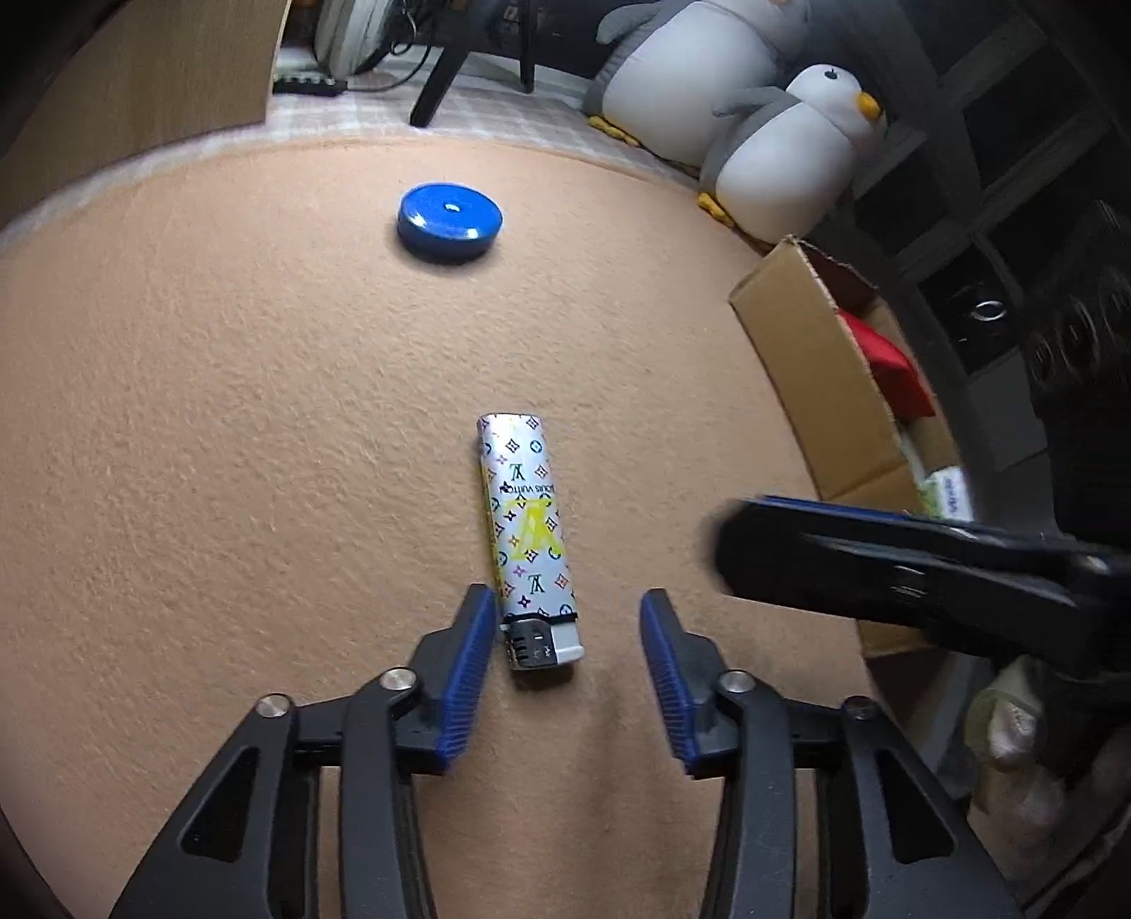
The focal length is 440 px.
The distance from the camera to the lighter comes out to 132 millimetres.
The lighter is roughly 22 millimetres across.
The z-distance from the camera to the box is 215 millimetres.
